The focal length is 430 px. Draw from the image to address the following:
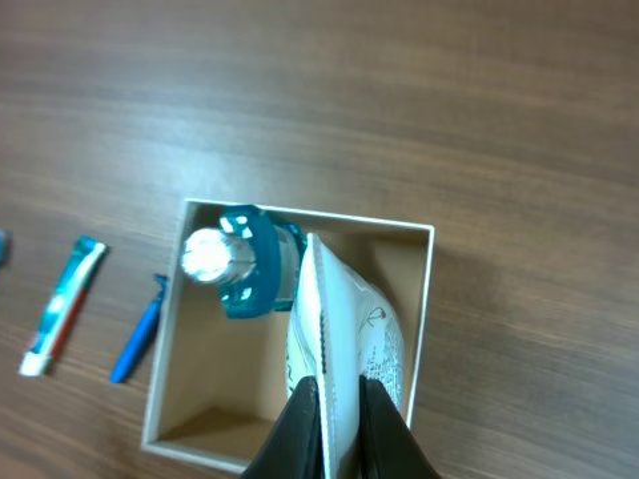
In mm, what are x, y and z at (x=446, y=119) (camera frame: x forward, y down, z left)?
(394, -112, -119)

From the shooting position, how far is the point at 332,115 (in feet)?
1.368

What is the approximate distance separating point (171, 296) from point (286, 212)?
0.104 meters

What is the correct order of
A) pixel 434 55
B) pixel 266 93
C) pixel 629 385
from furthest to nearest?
pixel 266 93, pixel 434 55, pixel 629 385

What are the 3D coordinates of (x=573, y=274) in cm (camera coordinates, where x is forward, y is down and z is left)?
(35.7, 3.1, -21.9)

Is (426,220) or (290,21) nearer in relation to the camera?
(426,220)

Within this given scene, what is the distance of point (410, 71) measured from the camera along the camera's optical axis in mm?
405

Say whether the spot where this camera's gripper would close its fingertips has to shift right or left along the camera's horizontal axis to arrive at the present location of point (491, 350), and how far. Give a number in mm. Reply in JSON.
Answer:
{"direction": "right", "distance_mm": 143}

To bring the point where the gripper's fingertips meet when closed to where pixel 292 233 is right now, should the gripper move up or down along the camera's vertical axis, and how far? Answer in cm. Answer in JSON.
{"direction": "up", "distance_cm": 3.9}

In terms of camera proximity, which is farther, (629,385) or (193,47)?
(193,47)

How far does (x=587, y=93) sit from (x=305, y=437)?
1.378 feet

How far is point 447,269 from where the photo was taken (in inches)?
14.93

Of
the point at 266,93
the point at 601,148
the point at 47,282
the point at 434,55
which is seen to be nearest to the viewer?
the point at 601,148

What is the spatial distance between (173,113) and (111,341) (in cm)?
23.6

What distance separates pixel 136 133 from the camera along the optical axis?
458 millimetres

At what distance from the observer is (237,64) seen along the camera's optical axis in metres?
0.443

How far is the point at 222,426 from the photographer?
37.9cm

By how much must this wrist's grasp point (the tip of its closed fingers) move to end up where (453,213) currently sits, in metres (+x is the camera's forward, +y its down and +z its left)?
(0.289, -0.058, -0.115)

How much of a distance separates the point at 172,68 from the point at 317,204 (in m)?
0.214

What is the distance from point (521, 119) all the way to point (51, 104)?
0.485 m

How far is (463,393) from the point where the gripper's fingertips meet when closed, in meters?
0.312

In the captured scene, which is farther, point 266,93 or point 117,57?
point 117,57

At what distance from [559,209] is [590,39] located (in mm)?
161

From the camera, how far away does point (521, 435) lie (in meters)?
0.353

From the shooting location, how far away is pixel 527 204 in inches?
14.59

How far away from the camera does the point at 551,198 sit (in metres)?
0.367

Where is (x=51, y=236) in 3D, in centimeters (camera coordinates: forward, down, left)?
(46.6, -0.3, 27.7)
